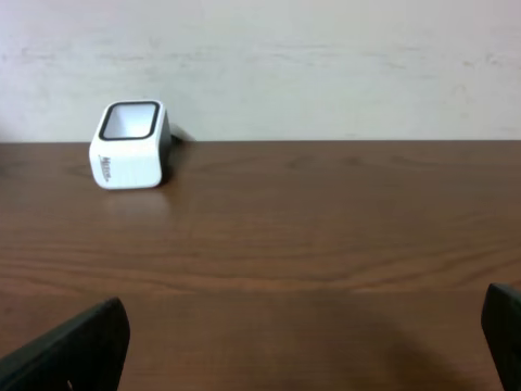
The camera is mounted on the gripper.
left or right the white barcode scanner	Left.
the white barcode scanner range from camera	45.7 cm.
